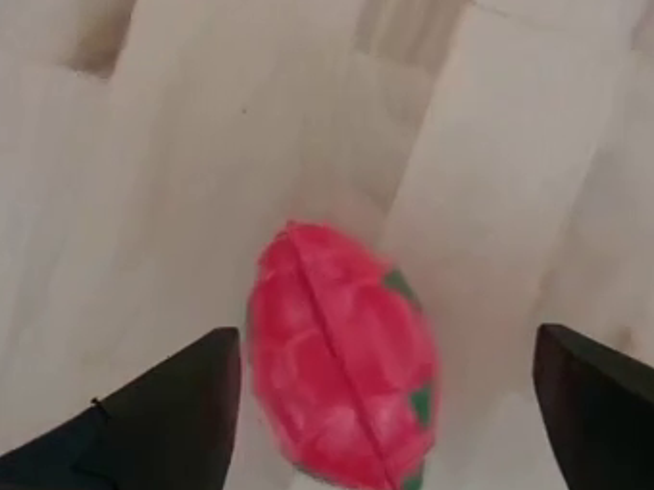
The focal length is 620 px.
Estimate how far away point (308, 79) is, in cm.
18.4
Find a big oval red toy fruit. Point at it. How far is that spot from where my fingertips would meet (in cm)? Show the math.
Where the fingertips would meet: at (385, 350), depth ~ 10.9 cm
Big oval red toy fruit: at (337, 331), depth ~ 14.3 cm
Forward = object depth - fingertip depth = 14.3 - 10.9 = 3.4 cm
Right of the fingertips ~ -0.8 cm
Down from the fingertips ~ 0.1 cm
Total distance = sqrt(forward**2 + right**2 + down**2) = sqrt(3.4**2 + (-0.8)**2 + 0.1**2) = 3.5 cm
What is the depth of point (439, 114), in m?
0.178
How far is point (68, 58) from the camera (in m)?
0.196
